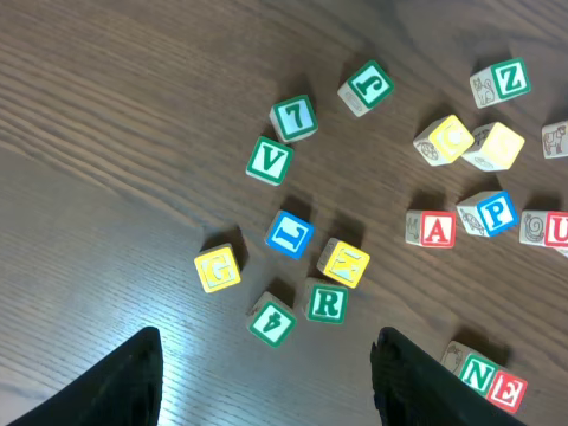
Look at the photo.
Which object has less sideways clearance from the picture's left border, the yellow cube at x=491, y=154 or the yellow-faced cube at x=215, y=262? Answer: the yellow-faced cube
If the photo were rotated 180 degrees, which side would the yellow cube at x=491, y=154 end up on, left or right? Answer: left
